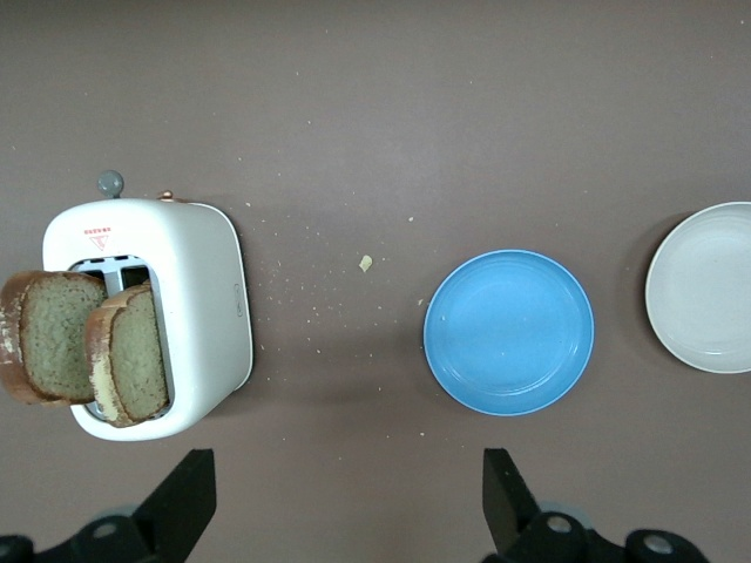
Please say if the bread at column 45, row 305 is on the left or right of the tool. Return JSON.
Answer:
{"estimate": "left"}
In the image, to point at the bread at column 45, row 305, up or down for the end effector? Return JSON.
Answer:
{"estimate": "up"}
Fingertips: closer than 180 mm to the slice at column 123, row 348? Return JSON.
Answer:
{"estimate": false}
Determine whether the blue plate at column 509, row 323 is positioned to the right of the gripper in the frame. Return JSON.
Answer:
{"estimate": true}
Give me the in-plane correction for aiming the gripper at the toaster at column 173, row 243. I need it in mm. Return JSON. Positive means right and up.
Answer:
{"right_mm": -173, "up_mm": 79}
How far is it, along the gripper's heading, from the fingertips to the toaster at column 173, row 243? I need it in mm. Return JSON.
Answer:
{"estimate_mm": 245}
